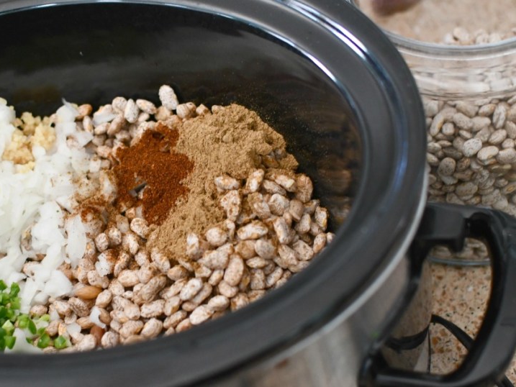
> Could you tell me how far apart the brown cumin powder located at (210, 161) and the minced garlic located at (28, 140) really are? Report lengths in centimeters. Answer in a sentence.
The actual distance between the brown cumin powder located at (210, 161) and the minced garlic located at (28, 140) is close to 10.9 centimeters.
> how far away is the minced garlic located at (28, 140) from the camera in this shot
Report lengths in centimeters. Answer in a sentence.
The camera is separated from the minced garlic located at (28, 140) by 58.6 centimeters.
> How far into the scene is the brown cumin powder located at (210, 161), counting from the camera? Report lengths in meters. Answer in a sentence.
From the viewpoint of this photo, the brown cumin powder located at (210, 161) is 0.530 meters away.
